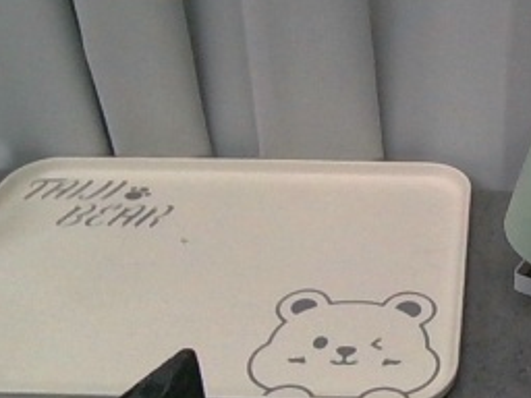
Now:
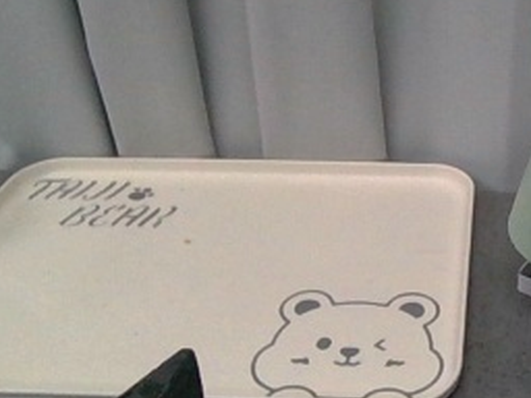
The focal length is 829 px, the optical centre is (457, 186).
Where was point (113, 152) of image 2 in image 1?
[109, 152]
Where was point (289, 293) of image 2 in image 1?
[285, 292]
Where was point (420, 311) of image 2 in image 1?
[416, 310]
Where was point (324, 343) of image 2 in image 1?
[321, 342]
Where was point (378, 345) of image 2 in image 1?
[375, 344]
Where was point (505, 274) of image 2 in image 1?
[501, 273]
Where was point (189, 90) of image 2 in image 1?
[186, 89]
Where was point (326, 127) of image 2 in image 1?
[323, 126]
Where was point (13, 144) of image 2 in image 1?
[10, 144]
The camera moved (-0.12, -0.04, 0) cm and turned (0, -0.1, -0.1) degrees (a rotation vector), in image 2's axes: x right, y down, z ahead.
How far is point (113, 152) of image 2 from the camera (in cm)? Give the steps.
In image 1: (109, 152)
Lens distortion: small
With the camera's turn undone = (109, 152) rotated by (0, 0.1, 0.1) degrees = (111, 151)
Disparity in x = 111 - 113 = -2 px, too small to triangulate
Depth ≈ 70.5 cm
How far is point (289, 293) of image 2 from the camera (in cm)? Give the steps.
In image 1: (285, 292)
Lens distortion: small
With the camera's turn undone = (285, 292) rotated by (0, 0.1, 0.1) degrees = (286, 292)
Disparity in x = 286 - 289 = -3 px, too small to triangulate
Depth ≈ 57.0 cm
